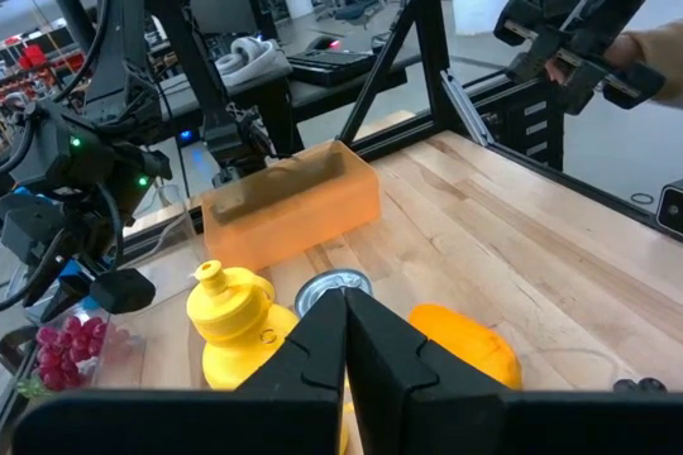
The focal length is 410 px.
**Question:** how much do we translate the arm in the plane perpendicular to the gripper's axis to target the yellow bottle at (243, 324)
**Answer:** left: 48 mm, down: 79 mm

**Question:** how far forward along the gripper's axis is the yellow bottle at (243, 324) relative to the finger tips
**Answer:** about 113 mm

